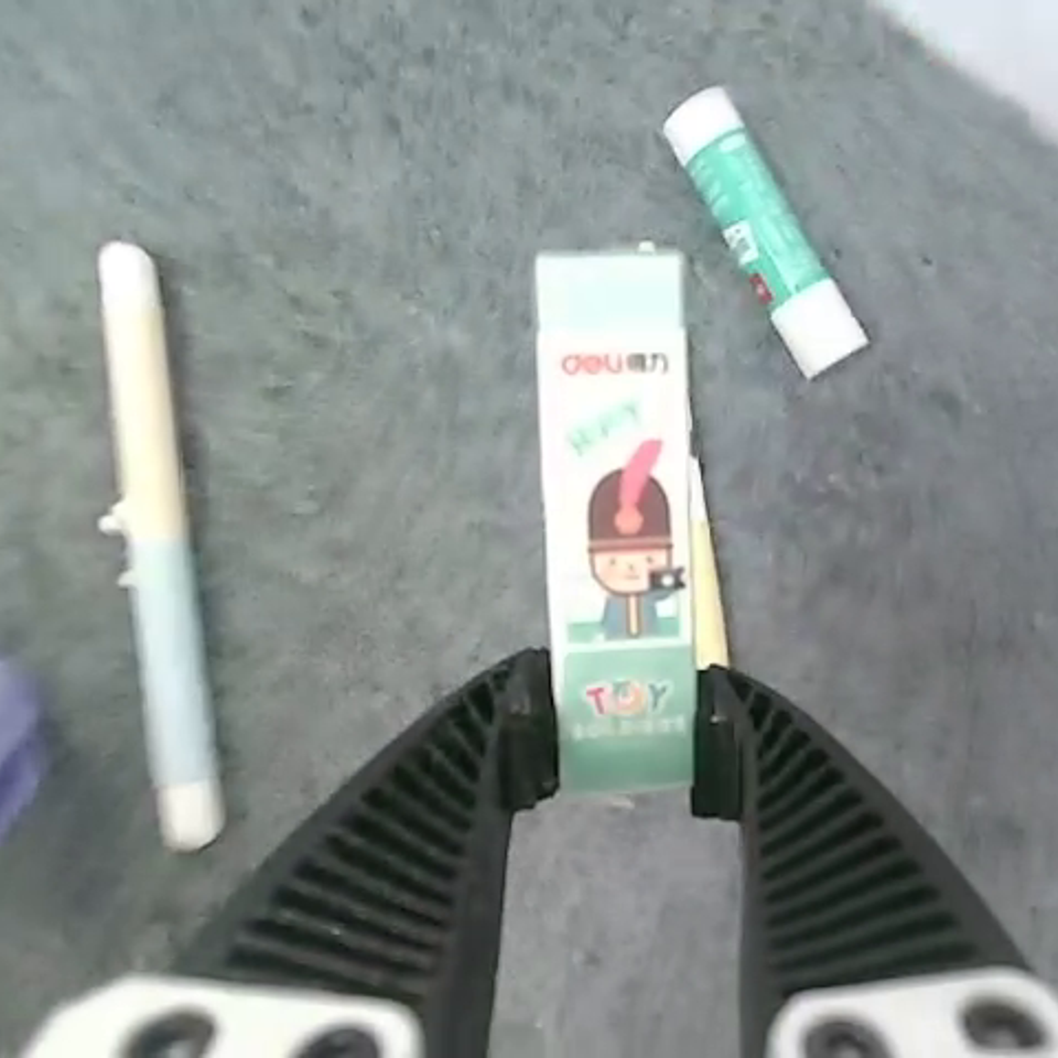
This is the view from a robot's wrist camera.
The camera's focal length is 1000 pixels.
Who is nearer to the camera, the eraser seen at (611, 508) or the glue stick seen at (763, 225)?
the eraser

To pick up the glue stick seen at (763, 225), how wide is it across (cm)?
2.1 cm

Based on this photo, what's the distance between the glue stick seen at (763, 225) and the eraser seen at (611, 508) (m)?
0.179 m

